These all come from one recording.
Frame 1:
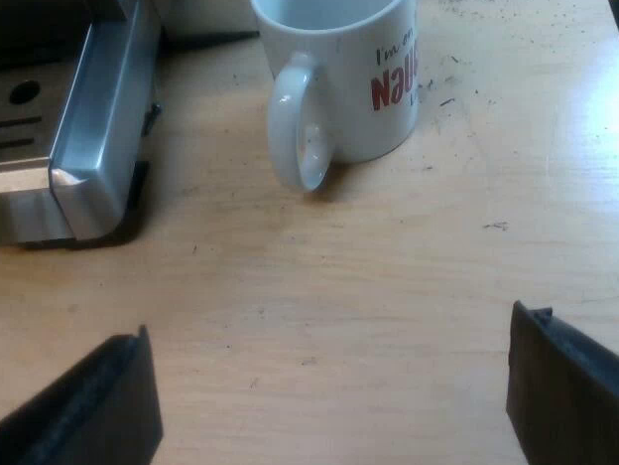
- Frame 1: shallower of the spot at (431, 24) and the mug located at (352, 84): The mug located at (352, 84)
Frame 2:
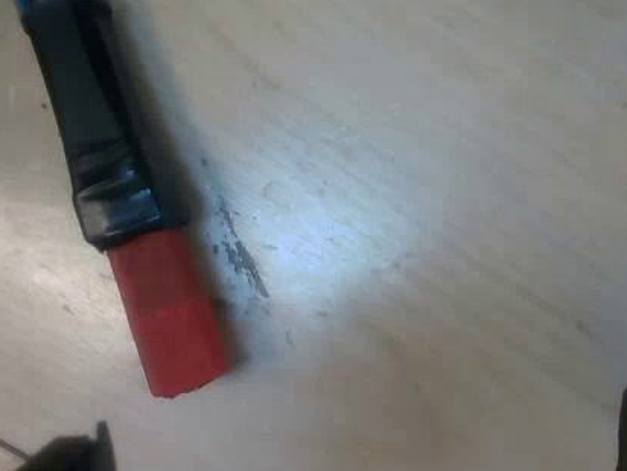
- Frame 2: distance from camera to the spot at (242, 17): 0.29 m
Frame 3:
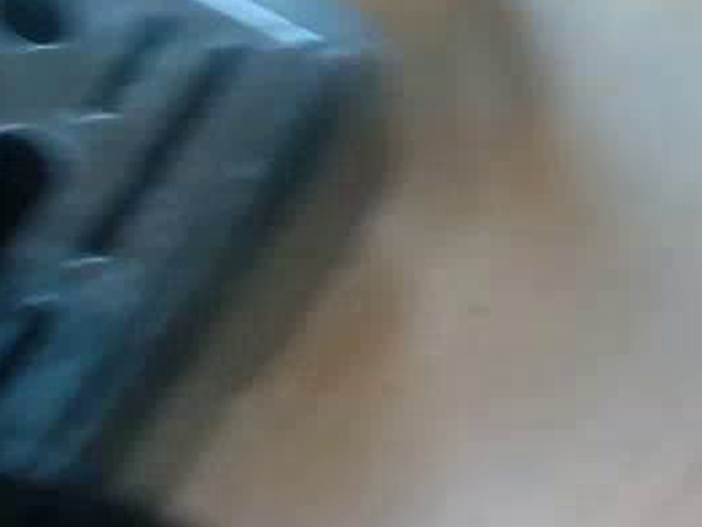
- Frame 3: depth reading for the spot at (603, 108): 0.46 m
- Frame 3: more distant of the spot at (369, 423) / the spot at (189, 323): The spot at (369, 423)
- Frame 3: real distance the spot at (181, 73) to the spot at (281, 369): 0.08 m
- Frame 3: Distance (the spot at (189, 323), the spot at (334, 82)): 0.07 m
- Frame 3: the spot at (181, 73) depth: 0.36 m
